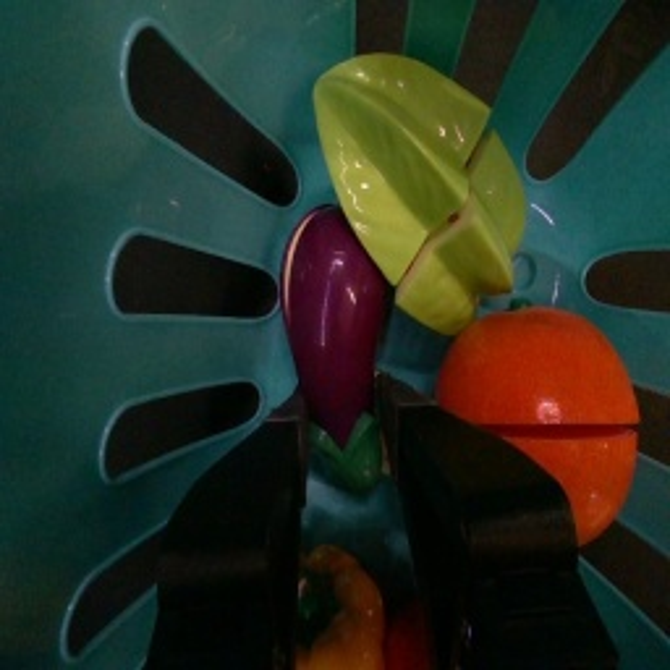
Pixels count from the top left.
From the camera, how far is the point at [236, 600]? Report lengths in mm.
70 millimetres.
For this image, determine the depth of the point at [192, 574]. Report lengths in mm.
69 millimetres.
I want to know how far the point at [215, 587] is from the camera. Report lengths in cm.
6.9 centimetres.
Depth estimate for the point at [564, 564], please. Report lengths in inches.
2.8 inches.
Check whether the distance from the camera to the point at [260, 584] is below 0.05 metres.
No.
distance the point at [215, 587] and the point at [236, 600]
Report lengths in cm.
0.4 centimetres.
